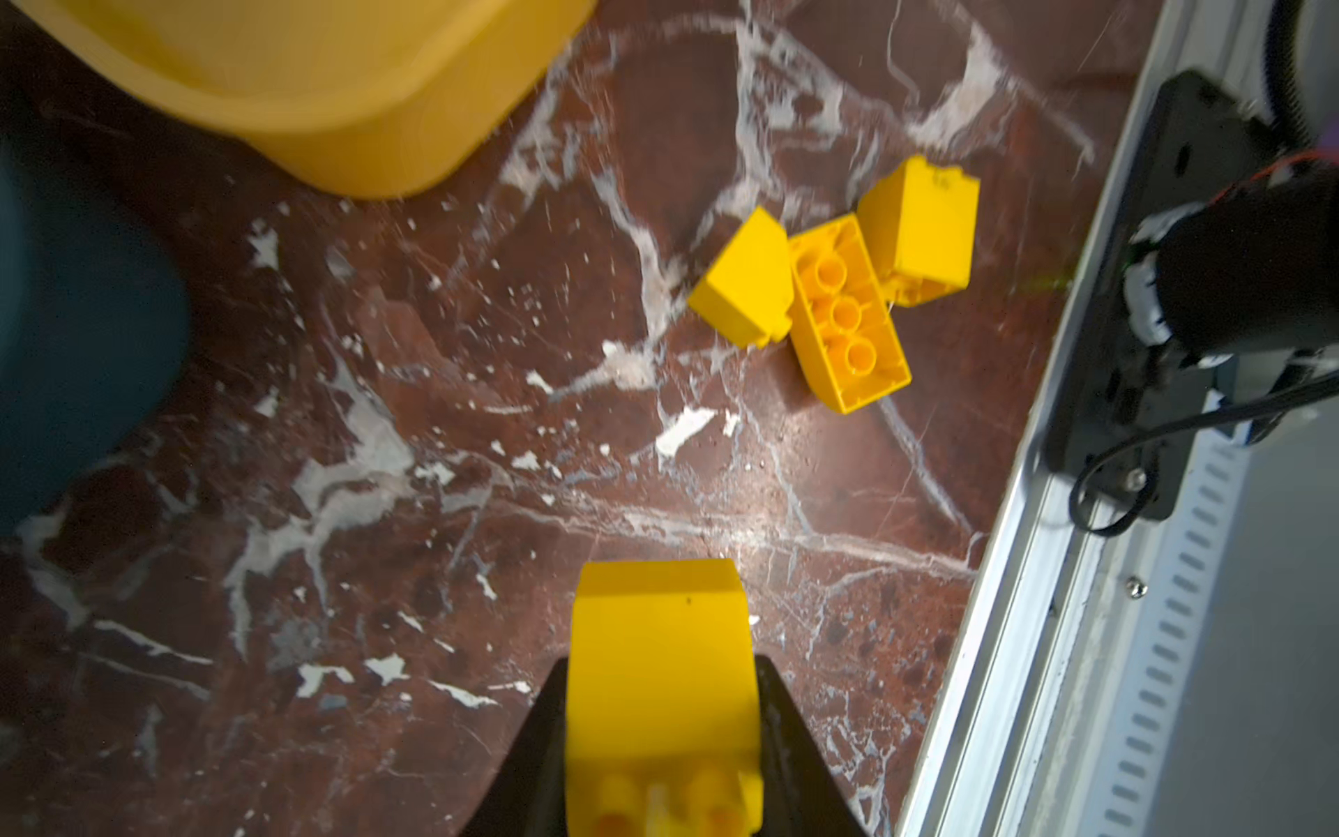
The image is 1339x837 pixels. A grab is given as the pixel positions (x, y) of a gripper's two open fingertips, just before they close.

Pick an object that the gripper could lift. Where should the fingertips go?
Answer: [[713, 190], [746, 397]]

